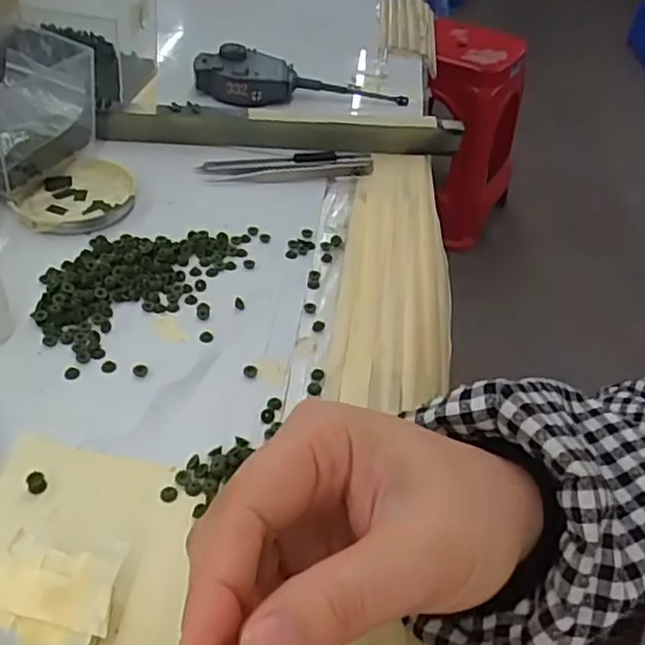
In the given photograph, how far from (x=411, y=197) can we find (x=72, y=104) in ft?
0.805

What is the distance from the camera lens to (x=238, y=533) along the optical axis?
0.544ft

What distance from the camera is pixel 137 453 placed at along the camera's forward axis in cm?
29.6

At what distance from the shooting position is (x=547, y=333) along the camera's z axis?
1684mm

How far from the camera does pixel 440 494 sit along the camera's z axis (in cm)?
19.5

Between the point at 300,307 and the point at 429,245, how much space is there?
109 millimetres

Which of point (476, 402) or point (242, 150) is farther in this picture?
point (242, 150)

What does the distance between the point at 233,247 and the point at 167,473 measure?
0.548 feet

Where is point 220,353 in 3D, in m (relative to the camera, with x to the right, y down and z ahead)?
(-0.054, 0.016, 0.346)

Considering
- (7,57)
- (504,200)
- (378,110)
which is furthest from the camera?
(504,200)

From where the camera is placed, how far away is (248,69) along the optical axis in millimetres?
545

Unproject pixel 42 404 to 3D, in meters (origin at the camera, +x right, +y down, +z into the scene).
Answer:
(-0.134, 0.039, 0.309)

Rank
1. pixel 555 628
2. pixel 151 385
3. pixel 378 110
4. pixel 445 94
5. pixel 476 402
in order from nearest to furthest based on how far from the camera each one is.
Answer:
1. pixel 555 628
2. pixel 476 402
3. pixel 151 385
4. pixel 378 110
5. pixel 445 94

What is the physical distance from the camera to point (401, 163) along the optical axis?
0.518 m

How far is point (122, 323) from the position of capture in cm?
35.3

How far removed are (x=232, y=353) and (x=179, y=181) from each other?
0.167 meters

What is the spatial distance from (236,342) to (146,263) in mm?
80

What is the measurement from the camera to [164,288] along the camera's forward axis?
37.4cm

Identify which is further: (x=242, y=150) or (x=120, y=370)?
(x=242, y=150)

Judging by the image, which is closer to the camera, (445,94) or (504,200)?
(445,94)

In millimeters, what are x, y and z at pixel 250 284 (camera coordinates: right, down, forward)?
(-43, -23, 389)

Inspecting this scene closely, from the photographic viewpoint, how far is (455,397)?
0.799 ft

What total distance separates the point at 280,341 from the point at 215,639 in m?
0.215
